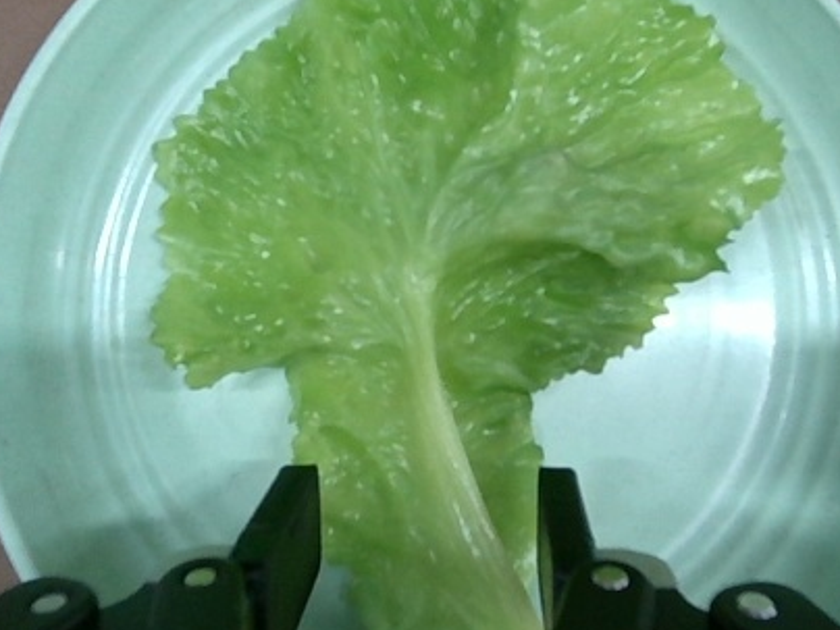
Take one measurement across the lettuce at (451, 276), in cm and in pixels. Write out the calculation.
Actual span ≈ 10.8 cm
Endpoints: (165, 130), (613, 359)
Apparent span = √((613 − 165)² + (359 − 130)²) = 503 px
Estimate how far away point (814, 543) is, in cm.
16.9
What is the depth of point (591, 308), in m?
0.17
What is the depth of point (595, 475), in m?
0.18
